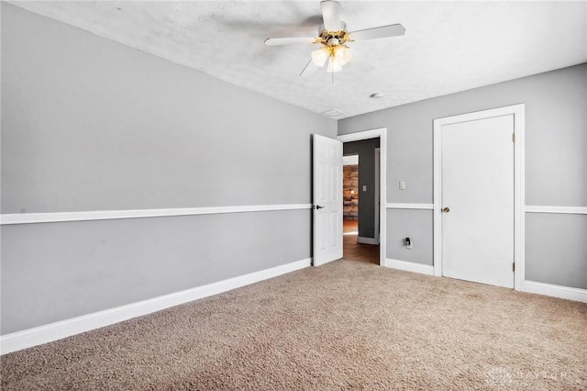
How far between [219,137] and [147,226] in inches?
47.6

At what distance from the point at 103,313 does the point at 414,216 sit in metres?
3.73

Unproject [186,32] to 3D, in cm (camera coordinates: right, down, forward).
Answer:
(-87, -132, 227)

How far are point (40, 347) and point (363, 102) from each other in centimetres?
413

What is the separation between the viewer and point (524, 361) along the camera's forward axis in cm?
180

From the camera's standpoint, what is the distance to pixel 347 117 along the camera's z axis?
4633 mm

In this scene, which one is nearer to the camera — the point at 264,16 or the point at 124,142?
the point at 264,16

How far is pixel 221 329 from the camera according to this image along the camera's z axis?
2.23m

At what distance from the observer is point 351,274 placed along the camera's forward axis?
12.3 ft

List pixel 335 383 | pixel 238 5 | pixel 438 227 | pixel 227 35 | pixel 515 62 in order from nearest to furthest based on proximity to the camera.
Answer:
pixel 335 383
pixel 238 5
pixel 227 35
pixel 515 62
pixel 438 227

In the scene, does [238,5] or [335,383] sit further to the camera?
[238,5]

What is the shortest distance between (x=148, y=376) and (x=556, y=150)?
411 centimetres

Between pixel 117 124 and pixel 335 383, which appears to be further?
pixel 117 124

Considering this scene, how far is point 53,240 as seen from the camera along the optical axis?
2088 millimetres

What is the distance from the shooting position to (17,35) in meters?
1.96

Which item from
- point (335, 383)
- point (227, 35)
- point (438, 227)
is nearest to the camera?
point (335, 383)

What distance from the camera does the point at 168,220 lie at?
270 centimetres

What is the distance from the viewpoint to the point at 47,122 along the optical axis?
205 centimetres

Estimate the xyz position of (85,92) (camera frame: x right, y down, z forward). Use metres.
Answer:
(-1.66, -0.83, 2.23)

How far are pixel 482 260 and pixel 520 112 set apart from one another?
1.74 meters

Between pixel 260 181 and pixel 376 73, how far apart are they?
1.82 meters

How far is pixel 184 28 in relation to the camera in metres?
2.22

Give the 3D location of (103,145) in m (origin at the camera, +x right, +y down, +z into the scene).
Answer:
(-1.58, -0.41, 2.31)
